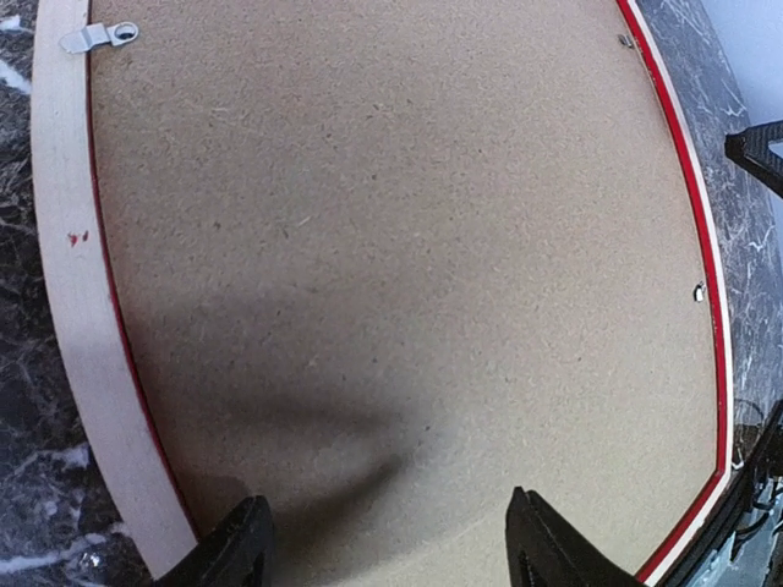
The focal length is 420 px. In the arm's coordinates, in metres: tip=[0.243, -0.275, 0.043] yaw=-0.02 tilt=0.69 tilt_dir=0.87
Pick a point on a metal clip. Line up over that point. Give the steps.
Metal clip: at (80, 42)
Spot straight below the gripper: (356, 491)
Error right in the picture ≈ -0.084 m
Error up in the picture ≈ 0.120 m
Picture right, in the arm's axes = (cos(yaw), sin(yaw)) = (cos(-0.02), sin(-0.02)) = (1.000, -0.020)
Picture up, in the arm's axes = (-sin(yaw), cos(yaw)) = (0.020, 1.000)
Move = error right × picture right + error up × picture up = -0.084 × (1.000, -0.020) + 0.120 × (0.020, 1.000) = (-0.082, 0.122) m
Target = tip + move = (0.243, -0.275) + (-0.082, 0.122) = (0.161, -0.153) m
Distance to move = √((-0.082)² + 0.122²) = 0.147 m
Lined up before the move (within 0.02 m)? 0.147 ≥ 0.02, so no
